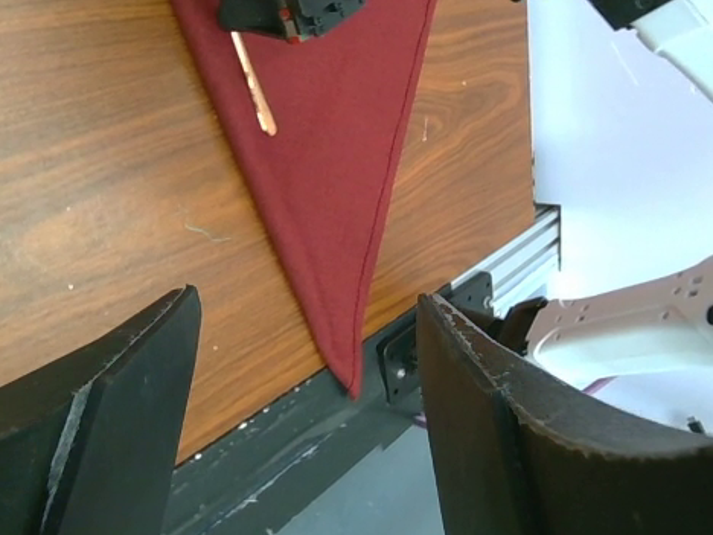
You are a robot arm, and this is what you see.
the dark red cloth napkin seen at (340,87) distance from fingertips (centimeters): 36.8
